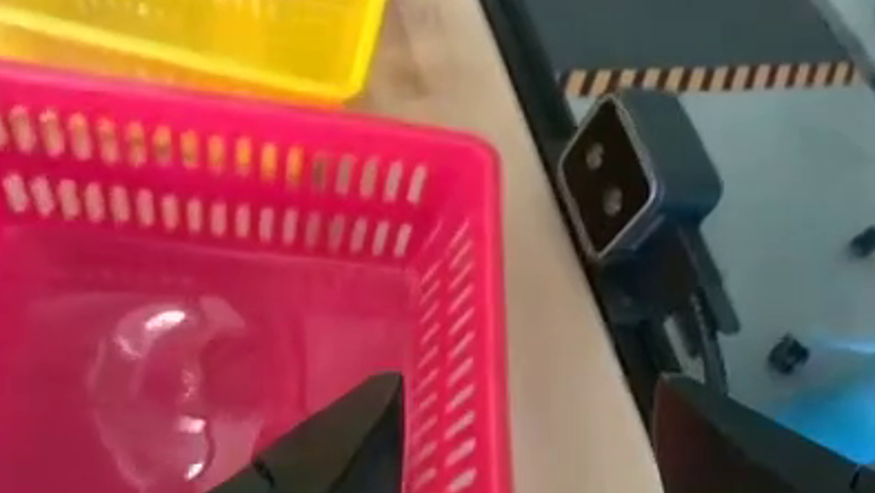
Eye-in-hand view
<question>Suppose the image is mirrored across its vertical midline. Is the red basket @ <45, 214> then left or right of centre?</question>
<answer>Right</answer>
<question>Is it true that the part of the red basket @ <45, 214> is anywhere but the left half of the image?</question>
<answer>No</answer>
